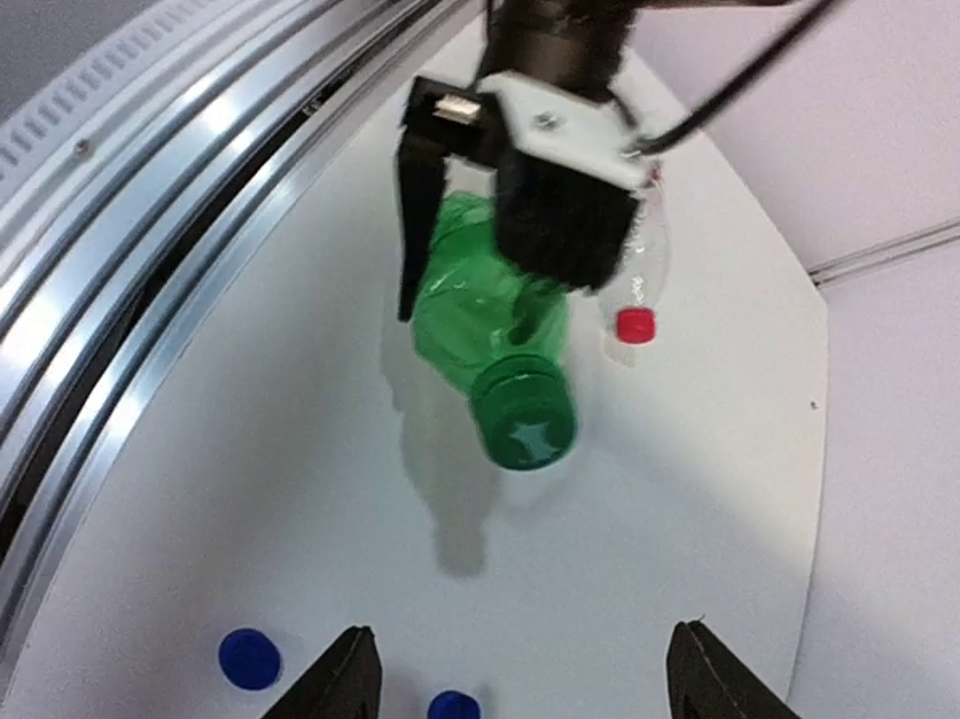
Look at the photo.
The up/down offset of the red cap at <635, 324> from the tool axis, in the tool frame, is 0.048 metres down.
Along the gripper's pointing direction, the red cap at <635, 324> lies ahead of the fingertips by 0.316 metres.
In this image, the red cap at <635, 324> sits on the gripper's right.
